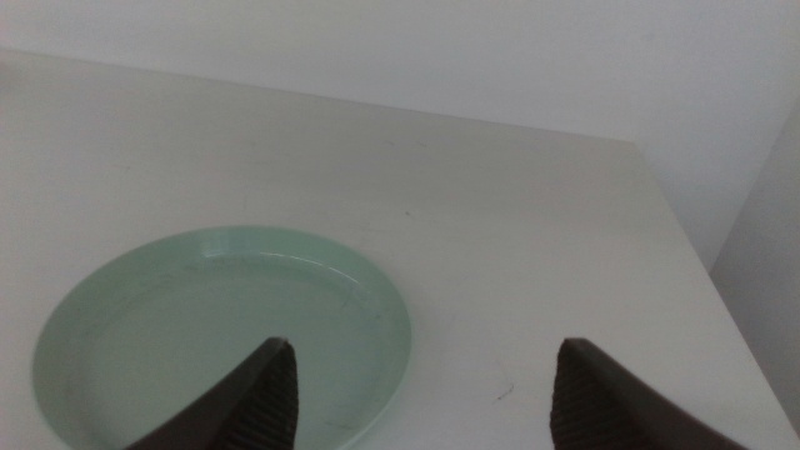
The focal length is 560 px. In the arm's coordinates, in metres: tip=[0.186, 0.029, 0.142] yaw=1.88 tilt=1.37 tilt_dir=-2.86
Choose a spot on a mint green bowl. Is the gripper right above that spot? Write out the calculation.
Mint green bowl: pixel (220, 338)
Where the gripper would land: below the image
Offset right in the image ≈ -0.093 m
Offset up in the image ≈ 0.150 m
Image right, in the arm's axes = (cos(yaw), sin(yaw)) = (cos(1.88), sin(1.88)) = (-0.304, 0.953)
Image up, in the arm's axes = (-sin(yaw), cos(yaw)) = (-0.953, -0.304)
Move = offset right × image right + offset up × image up = -0.093 × (-0.304, 0.953) + 0.150 × (-0.953, -0.304) = (-0.115, -0.134) m
Target = tip + move = (0.186, 0.029) + (-0.115, -0.134) = (0.071, -0.105) m
Distance to move = √((-0.115)² + (-0.134)²) = 0.177 m
Lined up (within 0.02 m)? 0.177 ≥ 0.02, so no
